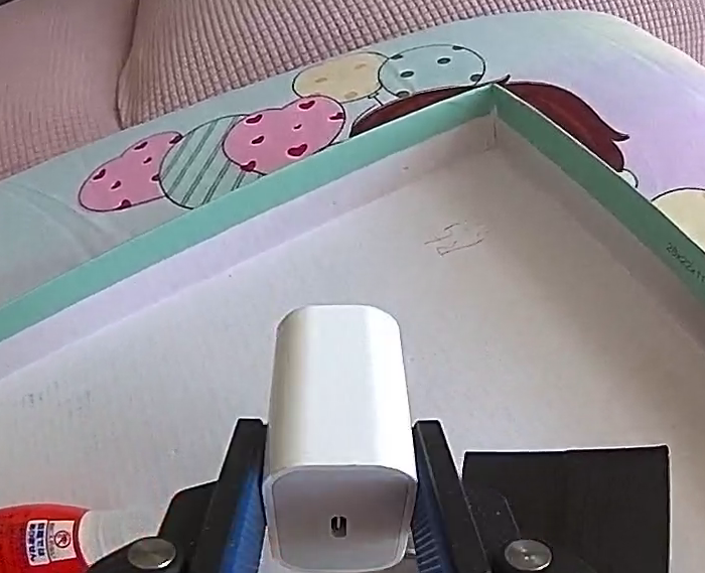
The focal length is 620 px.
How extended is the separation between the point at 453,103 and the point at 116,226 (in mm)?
164

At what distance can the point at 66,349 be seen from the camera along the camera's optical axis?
227 millimetres

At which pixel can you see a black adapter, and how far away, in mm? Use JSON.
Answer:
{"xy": [610, 500], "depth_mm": 126}

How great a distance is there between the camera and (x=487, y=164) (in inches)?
9.67

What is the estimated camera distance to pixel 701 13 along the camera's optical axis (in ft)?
1.420

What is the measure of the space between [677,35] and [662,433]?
1.352 ft

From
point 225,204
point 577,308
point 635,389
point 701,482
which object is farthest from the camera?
point 225,204

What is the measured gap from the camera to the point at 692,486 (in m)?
0.148

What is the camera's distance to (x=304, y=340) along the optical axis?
0.124m

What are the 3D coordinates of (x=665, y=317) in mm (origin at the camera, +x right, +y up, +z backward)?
(102, -11, -185)

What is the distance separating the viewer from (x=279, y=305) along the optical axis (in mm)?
221

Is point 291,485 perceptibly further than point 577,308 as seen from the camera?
No

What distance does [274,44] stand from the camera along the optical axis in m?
0.413

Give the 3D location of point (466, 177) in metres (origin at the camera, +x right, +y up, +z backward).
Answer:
(0.046, 0.044, -0.245)

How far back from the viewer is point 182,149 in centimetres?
31.0

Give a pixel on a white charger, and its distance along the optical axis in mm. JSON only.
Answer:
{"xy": [340, 459], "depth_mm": 103}

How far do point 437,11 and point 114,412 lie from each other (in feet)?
1.128

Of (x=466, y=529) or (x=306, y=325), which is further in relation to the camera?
(x=306, y=325)

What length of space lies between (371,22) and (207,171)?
190 mm
